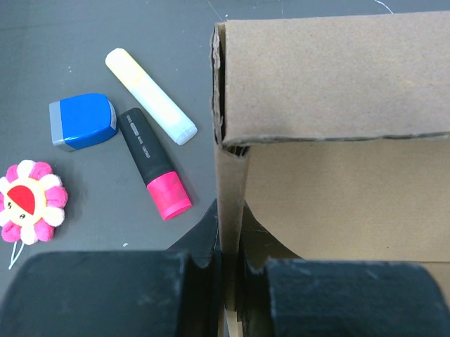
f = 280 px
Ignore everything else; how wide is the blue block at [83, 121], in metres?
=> about 0.055 metres
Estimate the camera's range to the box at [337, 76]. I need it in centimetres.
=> about 7.0 centimetres
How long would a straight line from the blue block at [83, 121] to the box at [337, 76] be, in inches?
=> about 9.0 inches
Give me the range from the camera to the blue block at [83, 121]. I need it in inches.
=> about 9.3 inches
